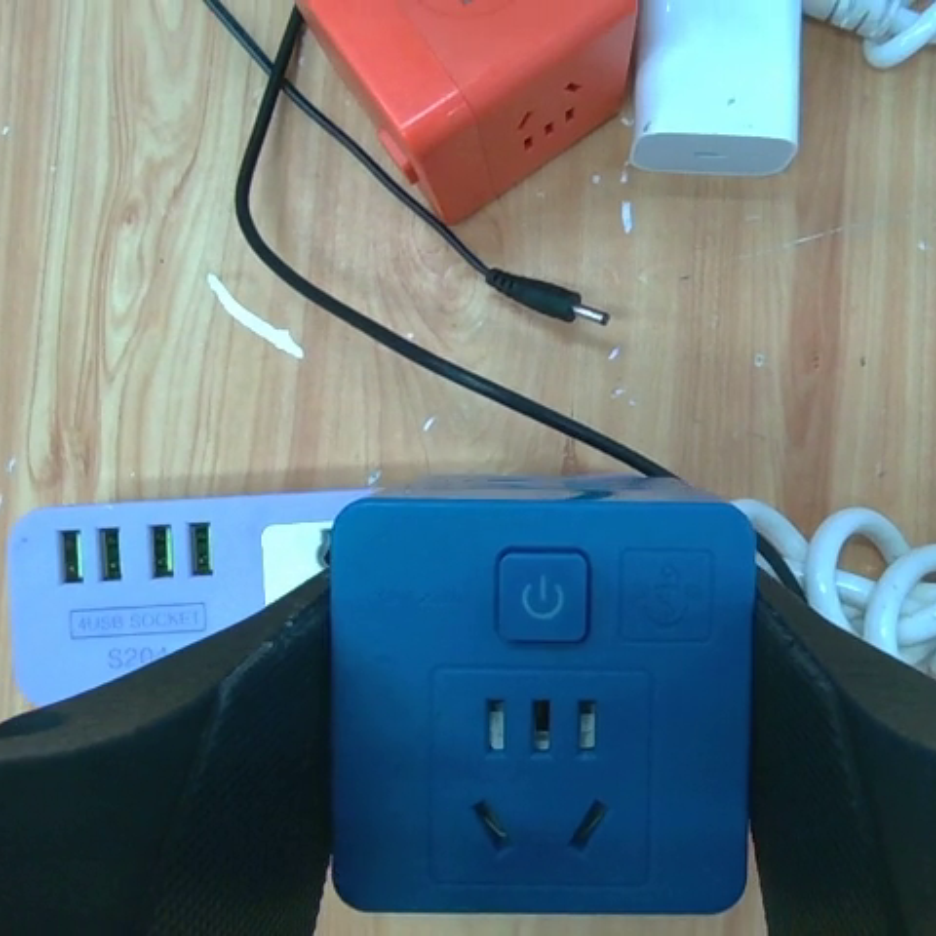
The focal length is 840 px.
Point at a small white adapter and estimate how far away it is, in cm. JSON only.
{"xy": [718, 59], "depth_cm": 20.7}
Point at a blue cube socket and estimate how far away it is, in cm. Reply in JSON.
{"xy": [545, 595], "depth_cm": 10.6}
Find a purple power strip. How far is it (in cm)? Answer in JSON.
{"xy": [137, 574], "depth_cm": 19.9}
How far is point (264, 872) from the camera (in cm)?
9.7
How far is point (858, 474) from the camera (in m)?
0.234
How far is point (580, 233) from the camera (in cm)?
23.3
